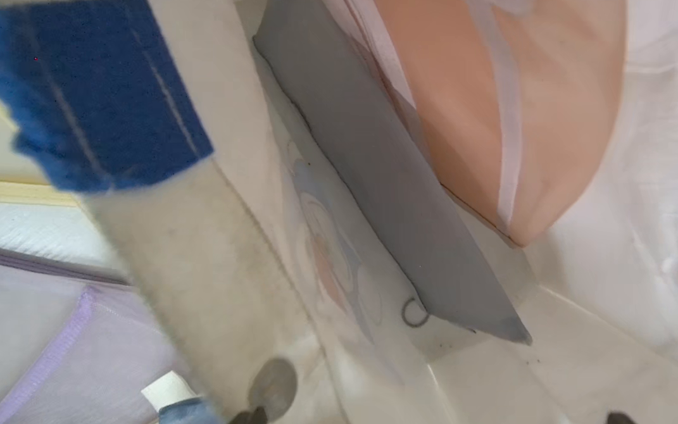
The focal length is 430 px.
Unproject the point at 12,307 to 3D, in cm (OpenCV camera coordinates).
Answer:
(-19.6, 5.5, 32.1)

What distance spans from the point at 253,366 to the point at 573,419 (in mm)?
164

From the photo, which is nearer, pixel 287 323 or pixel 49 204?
pixel 287 323

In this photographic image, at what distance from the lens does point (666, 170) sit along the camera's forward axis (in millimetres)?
164

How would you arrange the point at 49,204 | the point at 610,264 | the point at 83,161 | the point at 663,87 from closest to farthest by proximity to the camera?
1. the point at 83,161
2. the point at 663,87
3. the point at 610,264
4. the point at 49,204

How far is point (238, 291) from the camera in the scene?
0.361ft

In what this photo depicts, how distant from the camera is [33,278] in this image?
32.0 centimetres

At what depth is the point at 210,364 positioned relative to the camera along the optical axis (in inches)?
4.07

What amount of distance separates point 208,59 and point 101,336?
0.843 feet

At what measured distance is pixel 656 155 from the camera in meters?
0.17

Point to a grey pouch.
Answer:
(388, 168)

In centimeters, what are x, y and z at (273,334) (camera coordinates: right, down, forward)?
(-1.5, 2.8, 11.3)

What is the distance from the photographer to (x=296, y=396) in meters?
0.12

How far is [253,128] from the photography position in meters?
0.13

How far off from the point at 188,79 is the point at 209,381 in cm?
6.9

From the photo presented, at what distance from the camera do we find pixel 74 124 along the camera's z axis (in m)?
0.09

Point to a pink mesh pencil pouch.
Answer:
[485,80]

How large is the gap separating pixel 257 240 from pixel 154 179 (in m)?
0.03

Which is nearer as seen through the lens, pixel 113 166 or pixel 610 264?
pixel 113 166
